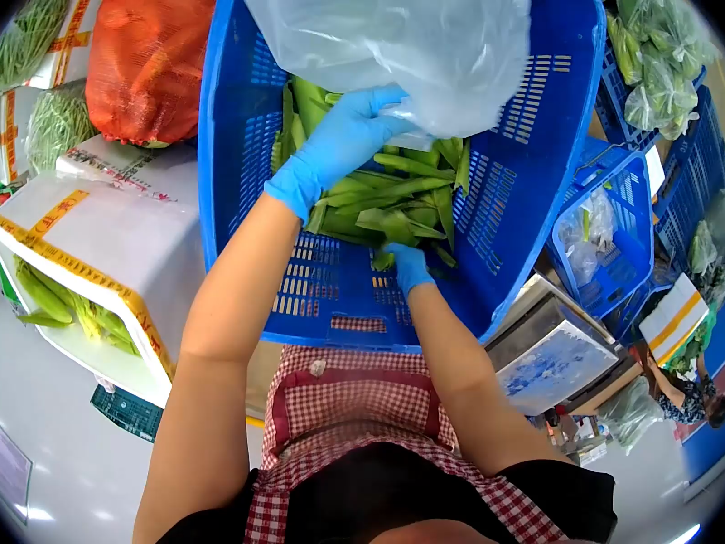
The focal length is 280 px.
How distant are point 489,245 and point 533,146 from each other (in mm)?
196

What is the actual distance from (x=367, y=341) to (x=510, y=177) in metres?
0.368

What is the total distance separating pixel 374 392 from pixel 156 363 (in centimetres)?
37.7

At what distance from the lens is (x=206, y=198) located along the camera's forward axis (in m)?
0.277

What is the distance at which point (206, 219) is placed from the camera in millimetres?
291

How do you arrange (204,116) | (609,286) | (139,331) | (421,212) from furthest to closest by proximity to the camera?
(609,286)
(421,212)
(139,331)
(204,116)

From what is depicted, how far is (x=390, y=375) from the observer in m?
0.481

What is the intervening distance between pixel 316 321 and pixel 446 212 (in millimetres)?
356

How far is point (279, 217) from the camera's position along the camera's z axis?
0.730 ft

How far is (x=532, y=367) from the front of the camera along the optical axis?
2.098 ft

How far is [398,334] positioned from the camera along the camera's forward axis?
471 mm

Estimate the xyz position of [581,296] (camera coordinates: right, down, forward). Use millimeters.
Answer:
(1084, 125, 1060)

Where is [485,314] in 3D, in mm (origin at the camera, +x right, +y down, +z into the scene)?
(211, 73, 442)

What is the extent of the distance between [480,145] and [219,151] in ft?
1.600

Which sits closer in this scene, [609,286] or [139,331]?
[139,331]

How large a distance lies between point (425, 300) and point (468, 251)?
0.174 meters

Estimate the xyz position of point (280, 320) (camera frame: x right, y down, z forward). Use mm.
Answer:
(-135, 80, 446)

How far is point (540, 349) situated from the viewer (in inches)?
23.18

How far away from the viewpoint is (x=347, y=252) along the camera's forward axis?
2.067 feet

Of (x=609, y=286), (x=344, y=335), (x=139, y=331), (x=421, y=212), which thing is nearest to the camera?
(x=139, y=331)

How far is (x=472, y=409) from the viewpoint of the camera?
0.921ft

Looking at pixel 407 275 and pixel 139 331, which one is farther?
pixel 407 275

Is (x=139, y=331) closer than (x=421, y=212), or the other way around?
(x=139, y=331)
